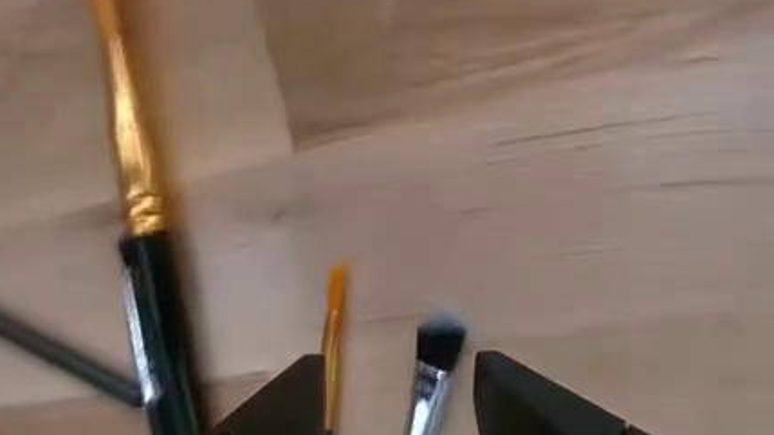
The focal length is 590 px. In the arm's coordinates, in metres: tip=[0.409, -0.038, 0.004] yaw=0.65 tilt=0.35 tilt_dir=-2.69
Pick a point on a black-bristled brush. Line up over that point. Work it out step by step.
Black-bristled brush: pixel (419, 421)
Where the gripper would land: (423, 351)
Error right in the picture ≈ 0.000 m
Error up in the picture ≈ -0.015 m
Picture right, in the arm's axes = (cos(yaw), sin(yaw)) = (cos(0.65), sin(0.65)) = (0.796, 0.605)
Picture up, in the arm's axes = (-sin(yaw), cos(yaw)) = (-0.605, 0.796)
Move = error right × picture right + error up × picture up = 0.000 × (0.796, 0.605) + (-0.015) × (-0.605, 0.796) = (0.009, -0.012) m
Goal = tip + move = (0.409, -0.038) + (0.009, -0.012) = (0.418, -0.050) m
Length of the move = √(0.009² + (-0.012)²) = 0.015 m
Lined up already (within 0.02 m)? 0.015 < 0.02, so yes
